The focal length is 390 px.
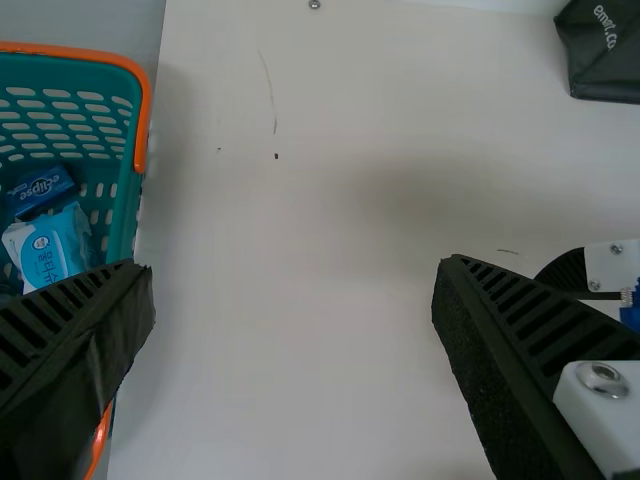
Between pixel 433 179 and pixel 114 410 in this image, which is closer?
pixel 114 410

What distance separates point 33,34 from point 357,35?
42.6 cm

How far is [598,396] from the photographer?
0.061 metres

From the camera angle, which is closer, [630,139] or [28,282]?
[28,282]

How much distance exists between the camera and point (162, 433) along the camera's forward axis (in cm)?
31.7

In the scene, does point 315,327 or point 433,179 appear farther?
point 433,179

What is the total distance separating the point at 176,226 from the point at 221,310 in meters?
0.091

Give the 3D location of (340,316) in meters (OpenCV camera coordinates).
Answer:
(0.019, 0.077, 0.362)

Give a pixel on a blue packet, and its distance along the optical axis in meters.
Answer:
(50, 255), 0.424 meters

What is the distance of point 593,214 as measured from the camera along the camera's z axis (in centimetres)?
42.8

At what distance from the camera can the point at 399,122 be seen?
1.417 feet

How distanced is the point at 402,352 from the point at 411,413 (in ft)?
0.172

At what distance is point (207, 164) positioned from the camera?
0.391 m

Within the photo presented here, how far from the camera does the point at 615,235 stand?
424 millimetres

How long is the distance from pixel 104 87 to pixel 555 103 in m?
0.506

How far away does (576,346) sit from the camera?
0.075 metres

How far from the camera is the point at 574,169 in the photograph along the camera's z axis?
44.2cm

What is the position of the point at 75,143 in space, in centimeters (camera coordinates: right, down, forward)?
(-29.8, -11.0, 47.1)
